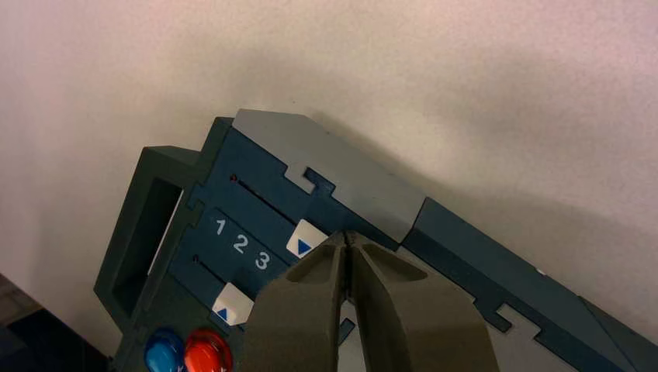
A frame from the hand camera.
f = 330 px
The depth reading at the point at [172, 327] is 20.1 cm.
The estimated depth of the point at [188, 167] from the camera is 17.9 cm.
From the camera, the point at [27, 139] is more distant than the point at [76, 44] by 5.1 cm.
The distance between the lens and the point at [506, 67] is 19.0 cm.
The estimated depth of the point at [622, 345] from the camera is 14.3 cm.
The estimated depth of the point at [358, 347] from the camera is 15.7 cm.
